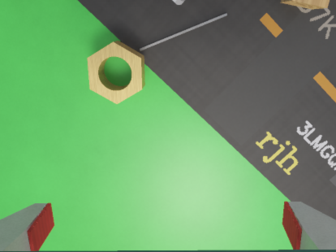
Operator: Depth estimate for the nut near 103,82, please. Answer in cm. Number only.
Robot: 28.2
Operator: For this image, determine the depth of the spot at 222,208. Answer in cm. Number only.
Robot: 32.3
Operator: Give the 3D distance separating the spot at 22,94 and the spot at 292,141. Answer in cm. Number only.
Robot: 22.2
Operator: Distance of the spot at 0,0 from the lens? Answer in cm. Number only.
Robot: 28.6
